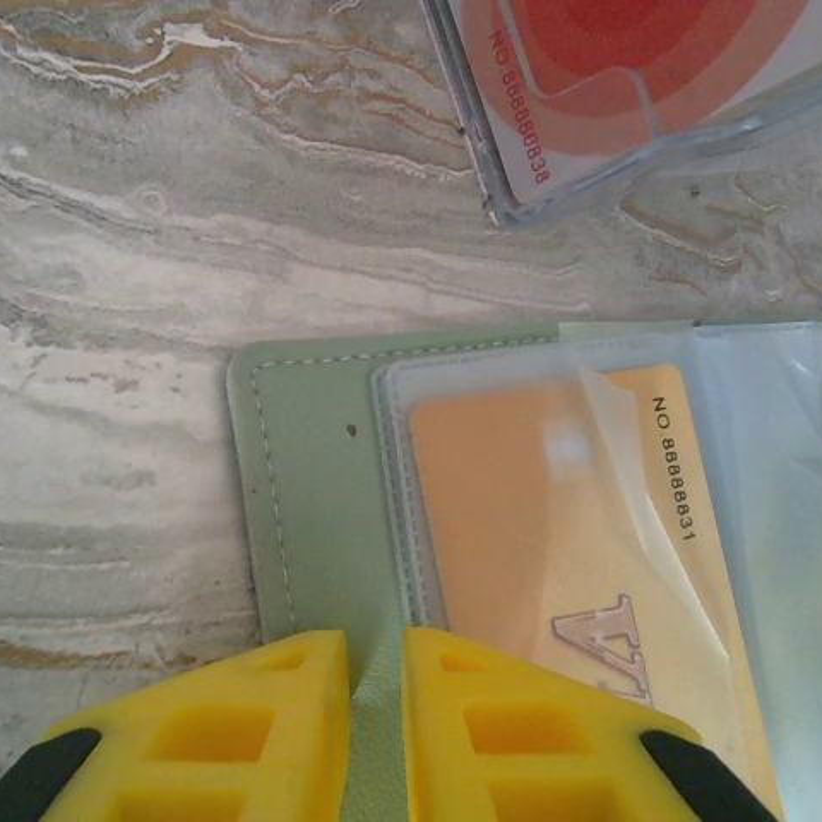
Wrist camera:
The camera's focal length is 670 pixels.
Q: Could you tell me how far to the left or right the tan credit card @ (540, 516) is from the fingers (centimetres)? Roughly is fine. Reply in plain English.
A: It comes to 3 cm right.
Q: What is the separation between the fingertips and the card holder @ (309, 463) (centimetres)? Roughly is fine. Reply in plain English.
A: About 3 cm straight-line.
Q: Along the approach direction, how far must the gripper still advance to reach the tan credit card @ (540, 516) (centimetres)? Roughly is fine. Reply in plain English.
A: The tan credit card @ (540, 516): 2 cm.
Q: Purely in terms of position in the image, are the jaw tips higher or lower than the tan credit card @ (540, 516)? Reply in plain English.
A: In the image, the jaw tips appear lower than the tan credit card @ (540, 516).
